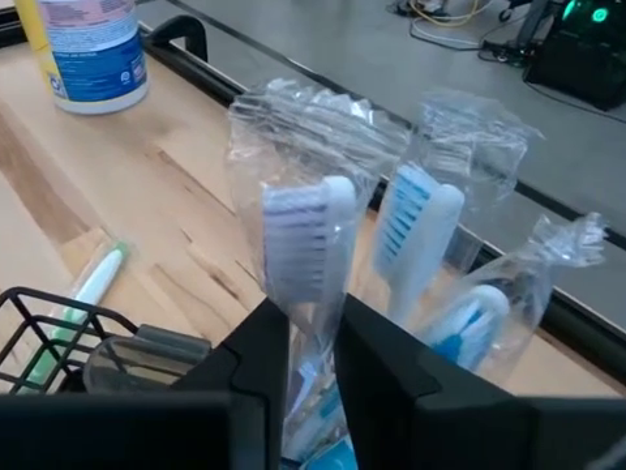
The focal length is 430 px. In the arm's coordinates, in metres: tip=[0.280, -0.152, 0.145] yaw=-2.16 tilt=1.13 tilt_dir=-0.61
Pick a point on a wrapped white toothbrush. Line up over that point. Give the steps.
Wrapped white toothbrush: pixel (301, 229)
Spot straight below the gripper: (311, 309)
Error right in the image ≈ -0.005 m
Error up in the image ≈ -0.002 m
Image right, in the arm's axes = (cos(yaw), sin(yaw)) = (cos(-2.16), sin(-2.16)) = (-0.556, -0.831)
Image up, in the arm's axes = (-sin(yaw), cos(yaw)) = (0.831, -0.556)
Move = error right × image right + error up × image up = -0.005 × (-0.556, -0.831) + (-0.002) × (0.831, -0.556) = (0.001, 0.005) m
New position = tip + move = (0.280, -0.152) + (0.001, 0.005) = (0.281, -0.147) m
Length of the move = √(0.001² + 0.005²) = 0.005 m
Lined up before moving (within 0.02 m)? 0.005 < 0.02, so yes
